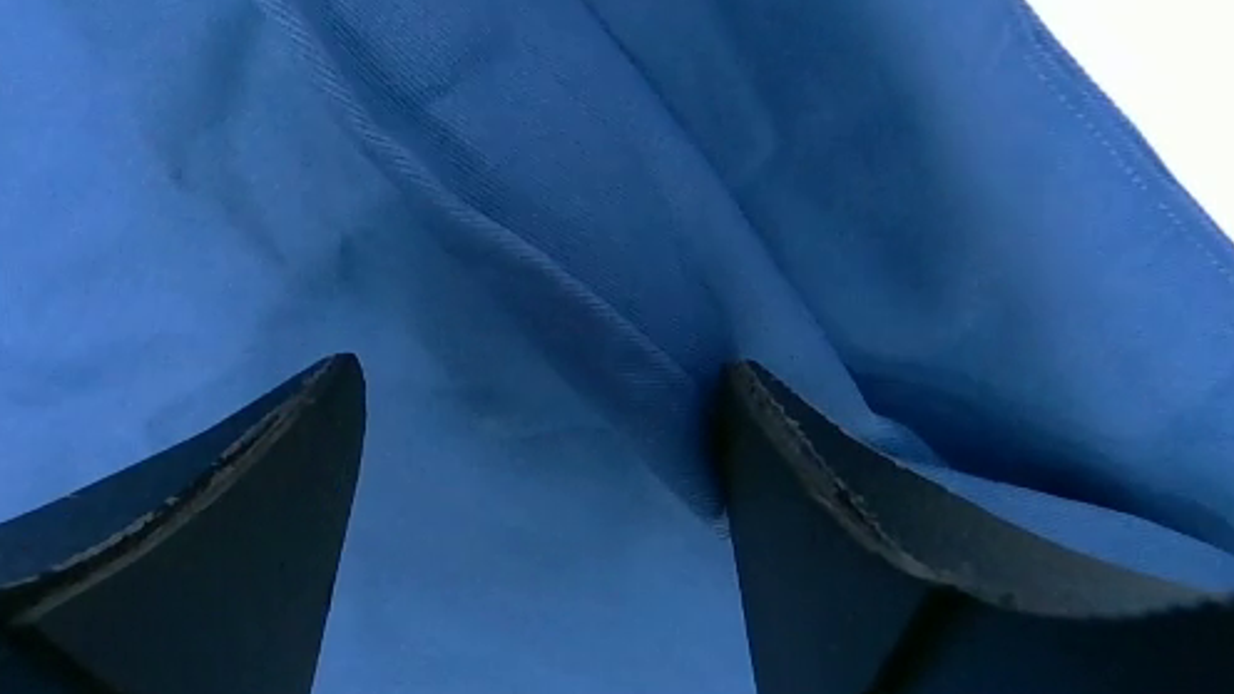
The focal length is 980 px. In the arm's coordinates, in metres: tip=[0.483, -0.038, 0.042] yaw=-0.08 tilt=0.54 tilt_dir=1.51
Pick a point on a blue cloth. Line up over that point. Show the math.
Blue cloth: at (538, 36)
Where the gripper would land: (544, 358)
Error right in the picture ≈ -0.001 m
Error up in the picture ≈ 0.049 m
Picture right, in the arm's axes = (cos(yaw), sin(yaw)) = (cos(-0.08), sin(-0.08)) = (0.997, -0.080)
Picture up, in the arm's axes = (-sin(yaw), cos(yaw)) = (0.080, 0.997)
Move = error right · picture right + error up · picture up = -0.001 · (0.997, -0.080) + 0.049 · (0.080, 0.997) = (0.003, 0.049) m
New position = tip + move = (0.483, -0.038) + (0.003, 0.049) = (0.486, 0.011) m
Length of the move = √(0.003² + 0.049²) = 0.049 m
Lined up before the move (within 0.02 m)? 0.049 ≥ 0.02, so no
